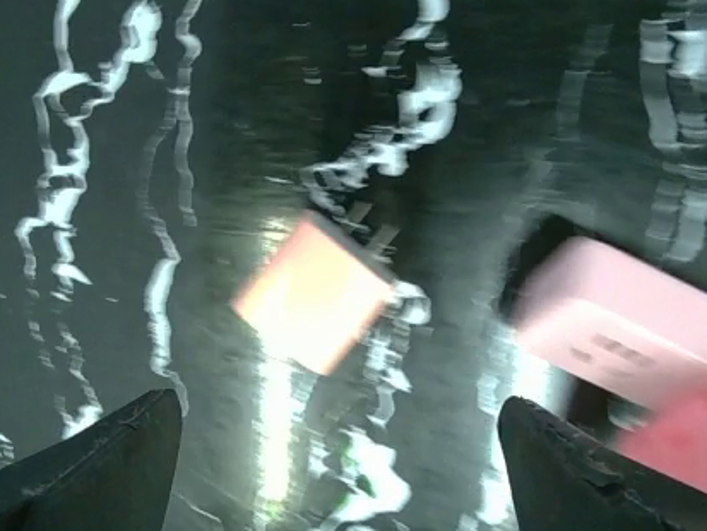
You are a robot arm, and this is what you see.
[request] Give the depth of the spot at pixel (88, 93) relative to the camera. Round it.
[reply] About 25 cm.
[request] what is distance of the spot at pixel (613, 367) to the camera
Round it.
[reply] About 22 cm.
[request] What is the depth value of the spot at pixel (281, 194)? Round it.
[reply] About 25 cm.
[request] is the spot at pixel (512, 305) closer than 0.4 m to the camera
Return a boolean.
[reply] True
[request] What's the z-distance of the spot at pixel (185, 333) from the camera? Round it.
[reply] About 26 cm.
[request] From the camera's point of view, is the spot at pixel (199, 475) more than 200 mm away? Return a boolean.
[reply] True
